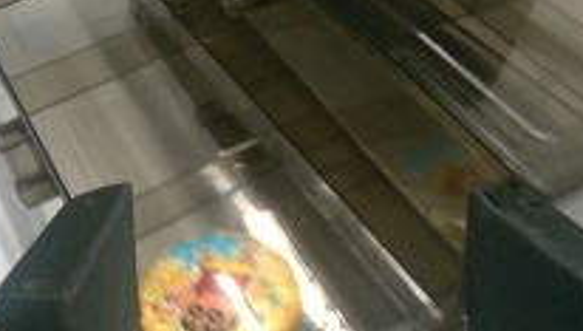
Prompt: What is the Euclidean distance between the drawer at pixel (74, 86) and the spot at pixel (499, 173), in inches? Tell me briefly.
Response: It comes to 6.6 inches.

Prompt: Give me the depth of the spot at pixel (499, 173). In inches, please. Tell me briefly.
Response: The spot at pixel (499, 173) sits about 3.9 inches away.

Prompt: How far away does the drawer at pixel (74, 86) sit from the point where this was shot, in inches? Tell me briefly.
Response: About 8.6 inches.

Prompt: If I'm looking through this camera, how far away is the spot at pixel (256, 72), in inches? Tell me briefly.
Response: Roughly 7.8 inches.

